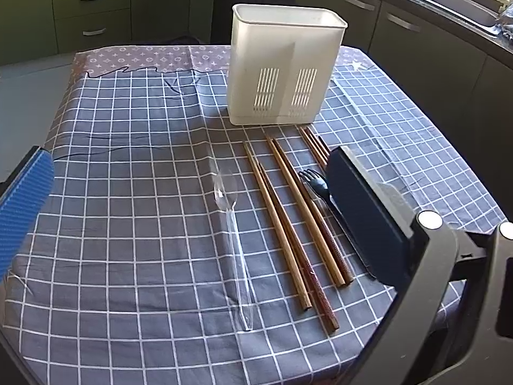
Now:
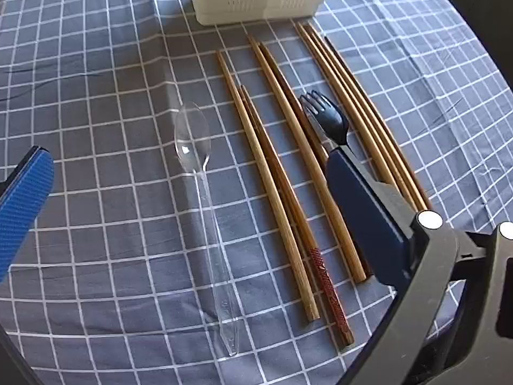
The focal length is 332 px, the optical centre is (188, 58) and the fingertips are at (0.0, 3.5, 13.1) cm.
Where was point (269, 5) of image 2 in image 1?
[281, 114]
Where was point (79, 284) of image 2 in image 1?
[137, 275]
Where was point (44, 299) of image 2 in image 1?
[108, 285]
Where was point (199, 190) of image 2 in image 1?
[229, 221]
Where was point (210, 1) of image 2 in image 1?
[242, 108]
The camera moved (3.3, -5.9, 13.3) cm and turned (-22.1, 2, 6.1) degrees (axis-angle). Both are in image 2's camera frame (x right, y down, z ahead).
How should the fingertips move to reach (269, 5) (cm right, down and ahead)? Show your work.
Match in image 1: (281, 114)
Lens distortion: too large to triangulate
Depth by eye ≈ 30.8 cm
Right of the camera ≈ 7.8 cm
Down from the camera ≈ -5.1 cm
Offset = (right, down, depth) - fingertips = (7.8, -5.1, 30.8) - (0.0, 3.5, 13.1) = (7.8, -8.6, 17.7) cm
If I closed now, would that point be between the fingertips? no
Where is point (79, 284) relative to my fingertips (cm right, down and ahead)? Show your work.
Match in image 1: (137, 275)
Lens distortion: significant, but it mostly cancels in the depth
Without the rotation = (137, 275) rotated by (22.1, -2, -6.1) degrees = (147, 128)
Parallax in y = 128 - 284 = -156 px
Pixels from centre = 128 - 58 = 70 px
Depth = (focal length × move down - pixels from centre × move ahead) / parallax = (332 × (-5.9) - 70 × 13.3) / (-156) = (-1958.8 - 931) / (-156) = -2889.8 / (-156) = 18.5 cm
Right of the camera ≈ -7.8 cm
Down from the camera ≈ 16.0 cm
Offset = (right, down, depth) - fingertips = (-7.8, 16.0, 18.5) - (0.0, 3.5, 13.1) = (-7.8, 12.5, 5.4) cm
If I closed now, would that point be between the fingertips? no
